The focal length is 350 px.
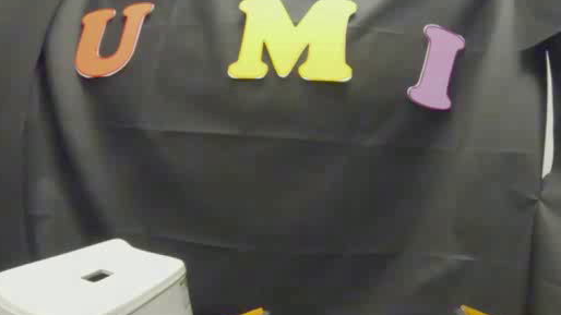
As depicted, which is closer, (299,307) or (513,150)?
(513,150)

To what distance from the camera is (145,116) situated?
1.189 metres

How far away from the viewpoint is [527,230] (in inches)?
34.46

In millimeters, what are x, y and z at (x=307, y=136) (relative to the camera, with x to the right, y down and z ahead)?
(83, -75, 1108)

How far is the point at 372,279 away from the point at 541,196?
2.144 feet

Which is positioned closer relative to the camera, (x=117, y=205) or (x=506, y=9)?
(x=506, y=9)

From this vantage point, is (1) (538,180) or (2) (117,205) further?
(2) (117,205)

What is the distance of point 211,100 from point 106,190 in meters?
0.561

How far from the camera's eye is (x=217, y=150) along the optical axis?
114.5cm

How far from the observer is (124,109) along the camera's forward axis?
1.204 meters

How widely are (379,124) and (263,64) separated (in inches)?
17.30

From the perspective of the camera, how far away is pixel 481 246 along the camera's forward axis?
97.2 centimetres

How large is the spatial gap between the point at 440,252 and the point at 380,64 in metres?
0.749

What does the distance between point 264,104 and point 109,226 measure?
789 millimetres

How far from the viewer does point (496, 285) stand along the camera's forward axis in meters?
0.910

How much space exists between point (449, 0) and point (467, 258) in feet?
3.463

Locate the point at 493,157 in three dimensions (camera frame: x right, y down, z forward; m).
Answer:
(0.679, -0.008, 0.983)

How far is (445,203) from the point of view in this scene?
3.450 feet

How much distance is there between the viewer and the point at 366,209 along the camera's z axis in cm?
109.0

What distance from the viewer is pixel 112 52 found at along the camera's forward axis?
3.992ft

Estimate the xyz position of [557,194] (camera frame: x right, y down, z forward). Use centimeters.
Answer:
(82.0, 12.0, 81.3)
